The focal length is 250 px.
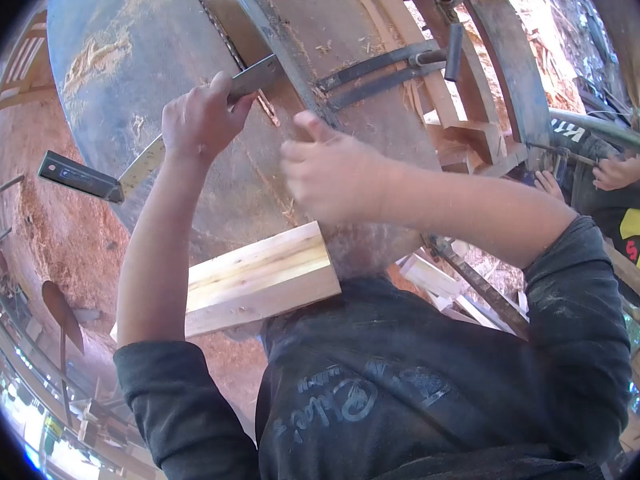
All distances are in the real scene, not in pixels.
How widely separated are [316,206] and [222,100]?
0.173m

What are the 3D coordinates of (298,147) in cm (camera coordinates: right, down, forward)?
(-2.4, -10.0, 25.3)

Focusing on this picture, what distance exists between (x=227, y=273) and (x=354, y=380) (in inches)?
10.84

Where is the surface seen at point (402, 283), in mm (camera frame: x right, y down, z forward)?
(584, 313, 1659)

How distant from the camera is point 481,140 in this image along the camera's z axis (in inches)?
19.59

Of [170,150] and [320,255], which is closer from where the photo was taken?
[170,150]

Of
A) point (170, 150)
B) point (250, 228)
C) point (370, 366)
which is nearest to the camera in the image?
point (370, 366)

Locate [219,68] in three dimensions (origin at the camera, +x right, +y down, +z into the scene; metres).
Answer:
(-0.166, -0.271, 0.297)

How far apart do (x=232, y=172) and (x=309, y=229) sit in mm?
164

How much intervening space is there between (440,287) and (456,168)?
1.040 m

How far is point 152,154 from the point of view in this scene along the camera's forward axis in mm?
283

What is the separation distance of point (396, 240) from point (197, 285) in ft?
1.290

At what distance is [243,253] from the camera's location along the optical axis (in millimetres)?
425

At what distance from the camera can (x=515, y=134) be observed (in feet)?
1.677

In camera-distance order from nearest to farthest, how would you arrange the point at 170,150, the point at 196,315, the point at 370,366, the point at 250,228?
the point at 370,366 < the point at 170,150 < the point at 196,315 < the point at 250,228

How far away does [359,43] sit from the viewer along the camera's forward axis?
310 mm

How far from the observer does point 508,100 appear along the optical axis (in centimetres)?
46.1

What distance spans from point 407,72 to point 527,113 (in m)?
0.511

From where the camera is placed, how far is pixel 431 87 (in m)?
0.353

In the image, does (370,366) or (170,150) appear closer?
(370,366)

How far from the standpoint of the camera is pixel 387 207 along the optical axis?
23.2cm

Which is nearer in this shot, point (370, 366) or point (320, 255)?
point (370, 366)

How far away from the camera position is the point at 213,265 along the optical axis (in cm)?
42.5
